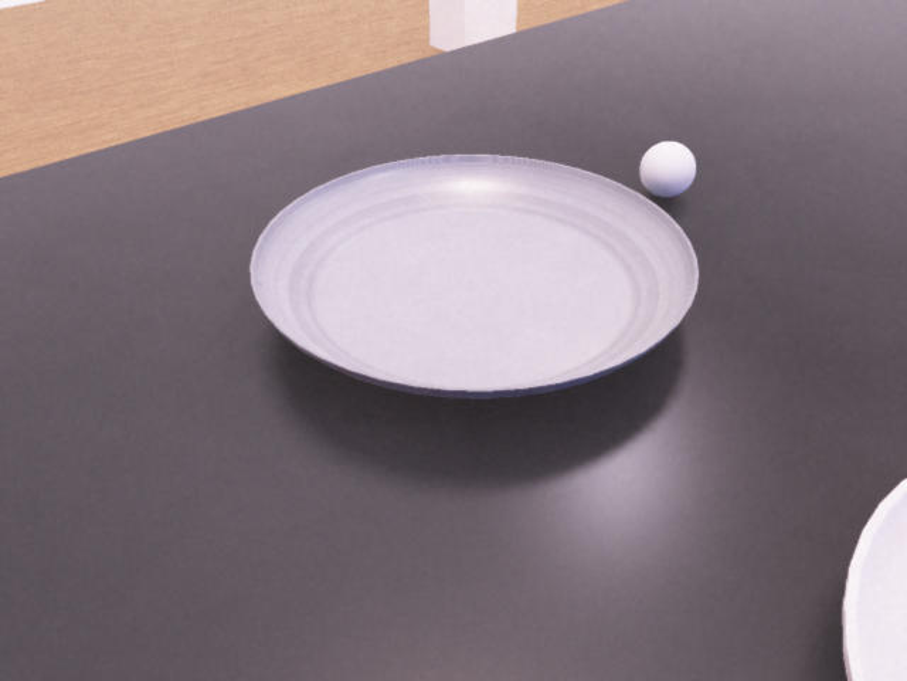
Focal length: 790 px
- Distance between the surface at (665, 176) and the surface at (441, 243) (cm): 13
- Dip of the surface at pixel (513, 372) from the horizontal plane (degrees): 0
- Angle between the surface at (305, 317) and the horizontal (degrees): 29
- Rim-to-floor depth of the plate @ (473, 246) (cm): 2
